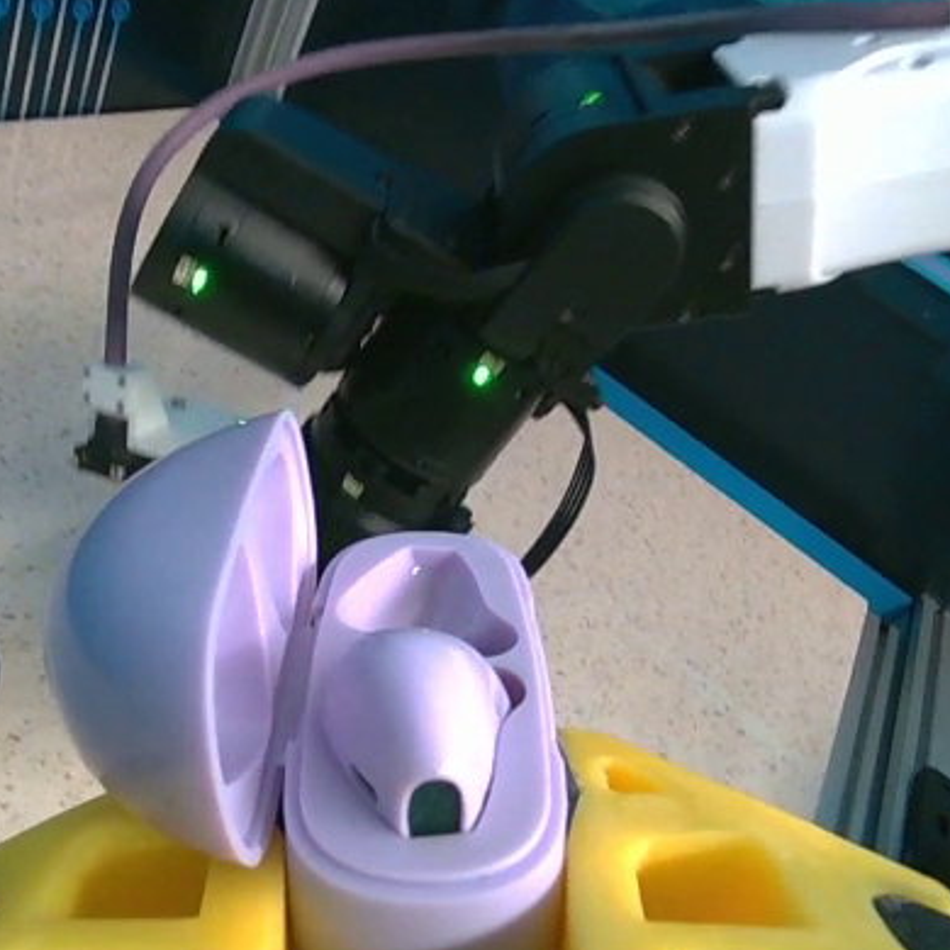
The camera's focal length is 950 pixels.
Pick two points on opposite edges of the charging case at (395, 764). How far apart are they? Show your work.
Real size ≈ 4.6 cm
Opposite edges: (131, 479), (556, 939)
Apparent size = √((556 - 131)² + (939 - 479)²) = 626 px
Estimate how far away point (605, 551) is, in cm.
60.7
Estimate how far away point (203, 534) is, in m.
0.068
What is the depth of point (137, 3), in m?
0.738
